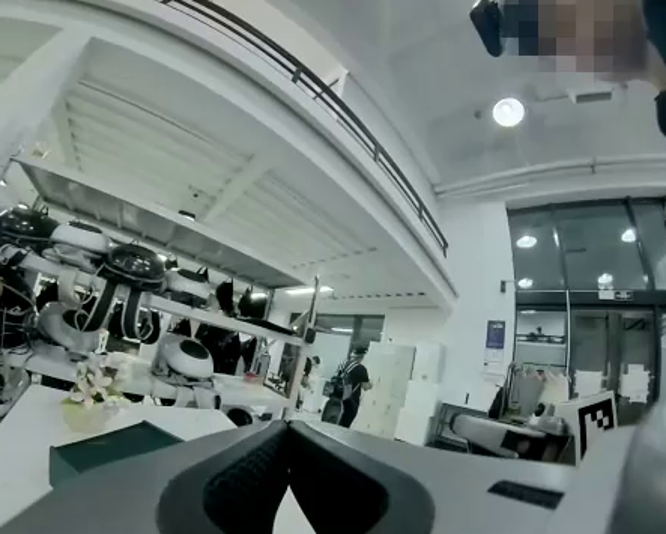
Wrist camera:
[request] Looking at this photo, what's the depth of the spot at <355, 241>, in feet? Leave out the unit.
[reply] 9.9
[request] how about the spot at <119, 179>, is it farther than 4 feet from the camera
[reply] yep
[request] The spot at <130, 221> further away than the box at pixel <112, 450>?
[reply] yep
